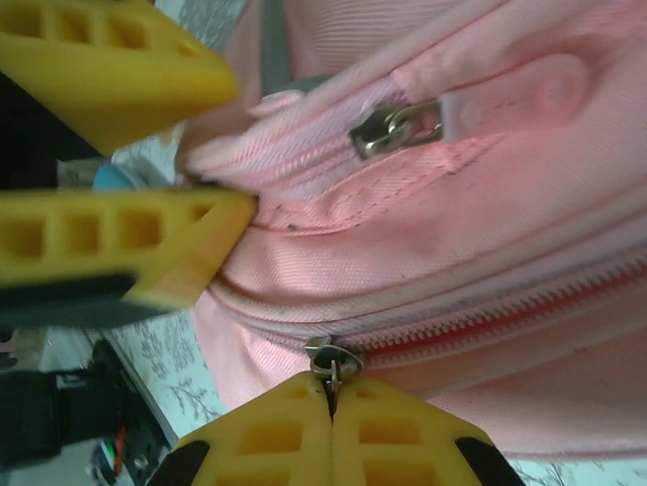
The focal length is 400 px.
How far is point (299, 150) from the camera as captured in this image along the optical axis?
0.095 m

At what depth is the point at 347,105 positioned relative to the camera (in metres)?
0.090

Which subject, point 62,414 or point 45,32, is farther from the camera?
point 62,414

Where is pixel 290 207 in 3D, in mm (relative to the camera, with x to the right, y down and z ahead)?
(-9, -9, 105)

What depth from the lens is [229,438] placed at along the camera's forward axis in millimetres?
64

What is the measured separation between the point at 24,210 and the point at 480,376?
11.1cm

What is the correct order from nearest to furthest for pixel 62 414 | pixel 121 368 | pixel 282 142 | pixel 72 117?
1. pixel 282 142
2. pixel 72 117
3. pixel 62 414
4. pixel 121 368

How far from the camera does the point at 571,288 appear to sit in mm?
85

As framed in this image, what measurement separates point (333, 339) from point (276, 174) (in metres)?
0.043

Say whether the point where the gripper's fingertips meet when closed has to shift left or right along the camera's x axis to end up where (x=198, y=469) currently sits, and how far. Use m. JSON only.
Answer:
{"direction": "left", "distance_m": 0.019}

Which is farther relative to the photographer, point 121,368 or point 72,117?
point 121,368

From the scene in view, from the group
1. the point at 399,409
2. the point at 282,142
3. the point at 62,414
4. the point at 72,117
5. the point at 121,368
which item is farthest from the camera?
the point at 121,368

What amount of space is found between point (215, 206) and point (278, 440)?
5.7 cm

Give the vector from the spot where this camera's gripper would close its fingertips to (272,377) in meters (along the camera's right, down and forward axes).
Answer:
(-0.016, 0.001, 0.013)

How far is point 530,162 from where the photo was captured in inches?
3.58

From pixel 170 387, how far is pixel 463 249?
406mm

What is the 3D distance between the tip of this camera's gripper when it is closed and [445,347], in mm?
29

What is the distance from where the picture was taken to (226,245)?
10.6 cm

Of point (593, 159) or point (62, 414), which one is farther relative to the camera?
point (62, 414)

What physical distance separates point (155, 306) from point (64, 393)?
42.8 centimetres

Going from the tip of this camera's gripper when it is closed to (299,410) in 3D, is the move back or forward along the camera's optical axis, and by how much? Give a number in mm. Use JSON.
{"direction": "back", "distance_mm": 20}

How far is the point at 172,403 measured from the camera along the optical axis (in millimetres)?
407

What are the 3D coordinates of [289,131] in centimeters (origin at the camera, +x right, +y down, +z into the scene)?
(-0.9, -2.6, 9.3)

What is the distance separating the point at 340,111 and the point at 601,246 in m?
0.063

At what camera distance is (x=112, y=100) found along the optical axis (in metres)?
0.113

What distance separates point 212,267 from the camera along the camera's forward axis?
4.20 inches

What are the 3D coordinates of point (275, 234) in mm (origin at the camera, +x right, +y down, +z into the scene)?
(-14, -2, 107)
